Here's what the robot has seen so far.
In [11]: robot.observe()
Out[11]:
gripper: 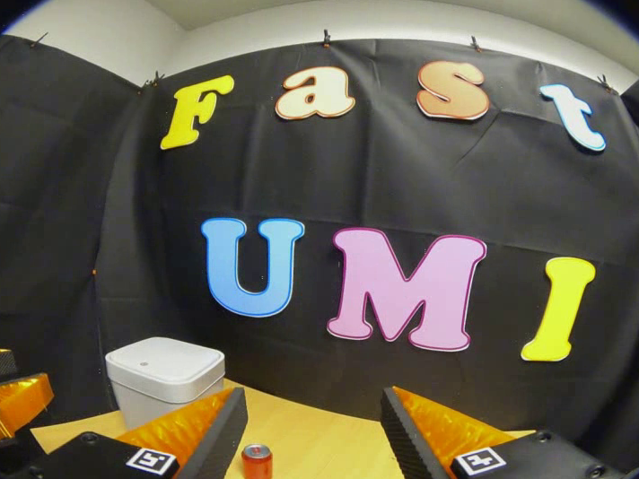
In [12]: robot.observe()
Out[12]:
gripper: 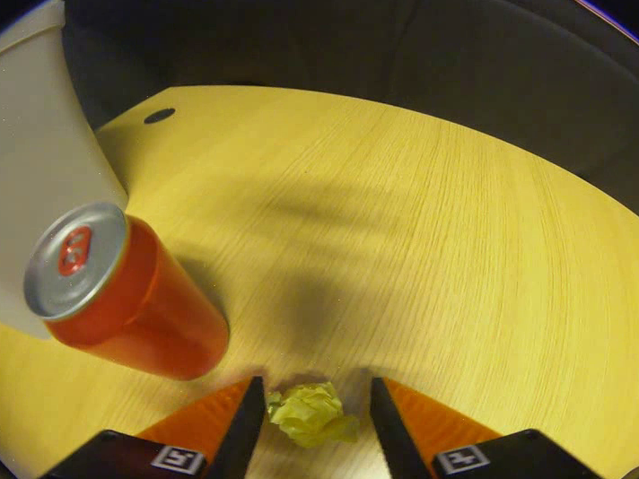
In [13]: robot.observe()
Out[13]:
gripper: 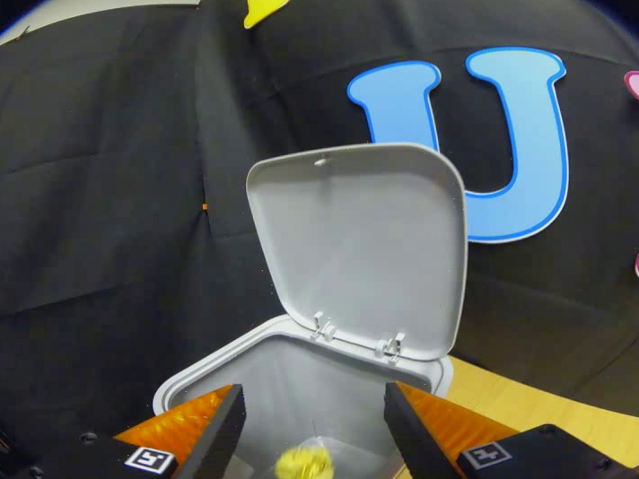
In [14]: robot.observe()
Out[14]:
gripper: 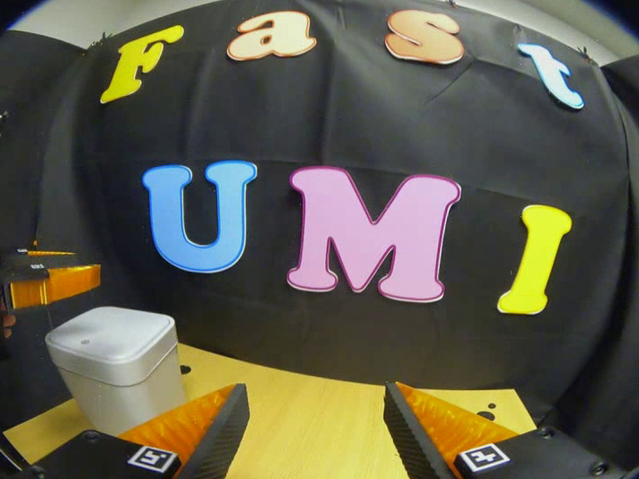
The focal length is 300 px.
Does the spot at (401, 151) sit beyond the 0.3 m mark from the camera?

yes

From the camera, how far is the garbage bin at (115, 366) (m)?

0.292 m

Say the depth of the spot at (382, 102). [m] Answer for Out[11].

0.731 m

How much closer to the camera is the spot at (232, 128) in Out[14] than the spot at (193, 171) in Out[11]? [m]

0.271 m

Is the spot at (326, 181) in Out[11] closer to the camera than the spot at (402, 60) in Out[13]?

no

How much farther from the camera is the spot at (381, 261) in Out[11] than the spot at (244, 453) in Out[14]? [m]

0.280 m

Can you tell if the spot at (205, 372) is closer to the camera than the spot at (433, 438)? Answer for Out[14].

no

